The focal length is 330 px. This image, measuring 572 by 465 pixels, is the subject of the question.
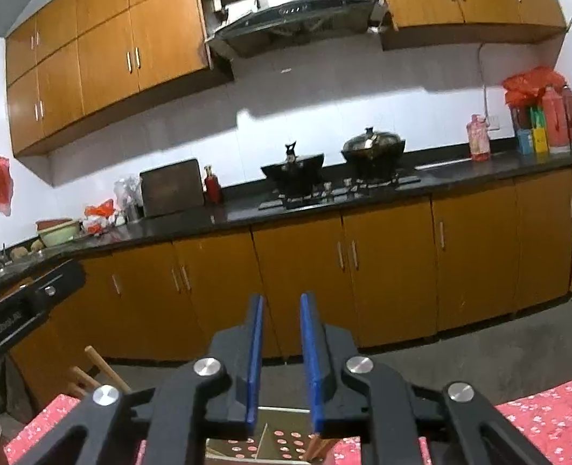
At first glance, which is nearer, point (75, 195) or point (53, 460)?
point (53, 460)

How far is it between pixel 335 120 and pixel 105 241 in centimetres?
141.1

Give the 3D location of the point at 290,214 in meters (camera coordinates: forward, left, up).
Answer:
(1.335, -0.016, 0.074)

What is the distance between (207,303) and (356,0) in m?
1.557

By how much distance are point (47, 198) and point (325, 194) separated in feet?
6.906

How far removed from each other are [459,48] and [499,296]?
140.5cm

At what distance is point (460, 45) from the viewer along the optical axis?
1.532 m

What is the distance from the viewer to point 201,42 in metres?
1.387

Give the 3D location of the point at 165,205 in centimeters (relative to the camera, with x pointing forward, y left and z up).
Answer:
(194.2, 74.1, 16.6)

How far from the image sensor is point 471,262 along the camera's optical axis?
1289mm

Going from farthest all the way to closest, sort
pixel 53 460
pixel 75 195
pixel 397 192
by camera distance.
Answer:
1. pixel 75 195
2. pixel 397 192
3. pixel 53 460

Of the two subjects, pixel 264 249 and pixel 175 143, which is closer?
pixel 264 249

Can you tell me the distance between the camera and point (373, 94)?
1.691m

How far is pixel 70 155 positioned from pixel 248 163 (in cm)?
140.6

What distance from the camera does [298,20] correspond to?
1.293 meters

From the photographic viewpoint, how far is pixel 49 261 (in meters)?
1.466

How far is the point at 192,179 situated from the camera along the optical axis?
1907 mm

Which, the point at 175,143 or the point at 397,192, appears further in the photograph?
the point at 175,143

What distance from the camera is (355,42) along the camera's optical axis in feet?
5.357

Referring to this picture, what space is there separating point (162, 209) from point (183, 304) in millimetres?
705

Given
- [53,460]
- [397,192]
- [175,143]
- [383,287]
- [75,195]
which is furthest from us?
[75,195]

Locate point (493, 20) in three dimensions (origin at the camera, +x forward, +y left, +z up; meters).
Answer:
(1.160, -1.048, 1.052)

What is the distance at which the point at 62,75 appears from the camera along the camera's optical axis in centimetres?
151.3
